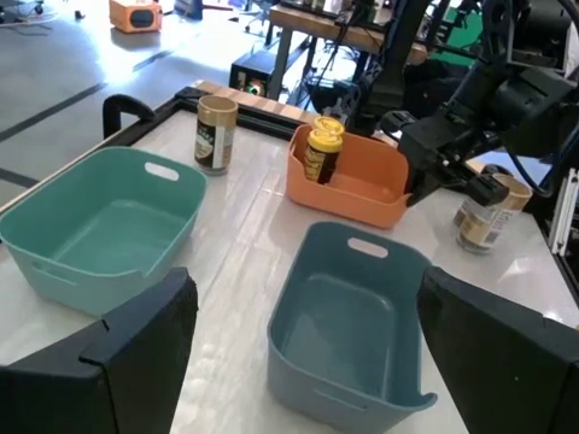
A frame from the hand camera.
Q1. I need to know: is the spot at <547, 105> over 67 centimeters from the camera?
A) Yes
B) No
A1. B

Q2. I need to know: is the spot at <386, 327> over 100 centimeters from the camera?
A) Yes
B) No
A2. B

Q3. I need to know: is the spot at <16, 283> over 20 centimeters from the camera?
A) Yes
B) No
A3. A

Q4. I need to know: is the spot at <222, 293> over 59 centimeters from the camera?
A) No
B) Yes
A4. A

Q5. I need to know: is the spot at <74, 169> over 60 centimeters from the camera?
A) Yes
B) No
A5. B

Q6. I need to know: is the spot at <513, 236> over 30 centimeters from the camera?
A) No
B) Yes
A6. B

